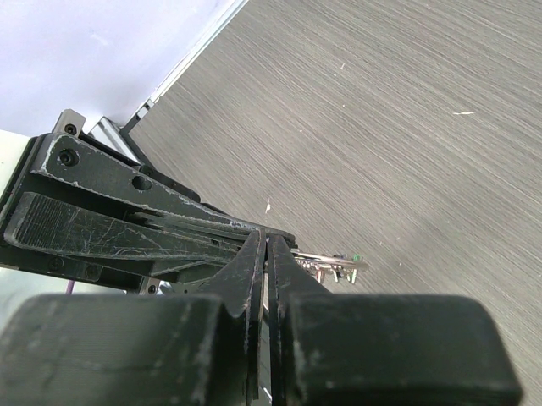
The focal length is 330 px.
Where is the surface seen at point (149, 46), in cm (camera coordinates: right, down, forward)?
(-22.7, -28.8, 60.8)

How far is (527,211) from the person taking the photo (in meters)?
0.38

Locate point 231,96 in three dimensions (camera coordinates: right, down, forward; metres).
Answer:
(-0.069, -0.181, 0.562)

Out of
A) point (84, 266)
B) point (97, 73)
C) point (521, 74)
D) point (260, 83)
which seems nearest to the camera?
point (84, 266)

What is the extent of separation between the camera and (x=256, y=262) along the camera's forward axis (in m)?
0.11

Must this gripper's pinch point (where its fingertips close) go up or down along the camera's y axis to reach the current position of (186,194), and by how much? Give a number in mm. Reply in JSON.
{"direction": "up", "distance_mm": 23}

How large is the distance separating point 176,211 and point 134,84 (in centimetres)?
58.1

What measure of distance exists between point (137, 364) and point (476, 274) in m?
0.44

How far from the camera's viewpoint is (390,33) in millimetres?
487

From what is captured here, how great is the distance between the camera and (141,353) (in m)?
0.03

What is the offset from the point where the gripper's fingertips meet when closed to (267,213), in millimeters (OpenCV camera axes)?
(-5, -2, 344)

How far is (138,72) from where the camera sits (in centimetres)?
63.2

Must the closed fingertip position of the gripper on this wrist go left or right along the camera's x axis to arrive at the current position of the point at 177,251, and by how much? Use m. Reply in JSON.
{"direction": "left", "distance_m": 0.043}

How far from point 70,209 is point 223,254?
71 mm

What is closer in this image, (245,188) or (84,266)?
(84,266)

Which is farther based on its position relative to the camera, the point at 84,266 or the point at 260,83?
the point at 260,83

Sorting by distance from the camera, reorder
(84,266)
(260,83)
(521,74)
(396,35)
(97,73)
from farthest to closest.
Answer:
(97,73) → (260,83) → (396,35) → (521,74) → (84,266)

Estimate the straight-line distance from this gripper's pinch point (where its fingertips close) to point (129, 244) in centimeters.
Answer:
6.4

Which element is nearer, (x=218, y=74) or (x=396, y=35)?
(x=396, y=35)

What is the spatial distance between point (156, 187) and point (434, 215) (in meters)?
0.36

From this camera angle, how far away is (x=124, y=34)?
56.7 cm

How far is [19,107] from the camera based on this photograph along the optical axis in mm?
544

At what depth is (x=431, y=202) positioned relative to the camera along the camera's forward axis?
16.47 inches

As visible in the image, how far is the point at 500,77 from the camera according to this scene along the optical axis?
0.42 metres

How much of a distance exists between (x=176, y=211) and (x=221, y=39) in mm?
532

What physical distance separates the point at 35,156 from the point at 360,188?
38.3 centimetres

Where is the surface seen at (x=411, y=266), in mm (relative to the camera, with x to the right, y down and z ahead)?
(172, 80, 410)
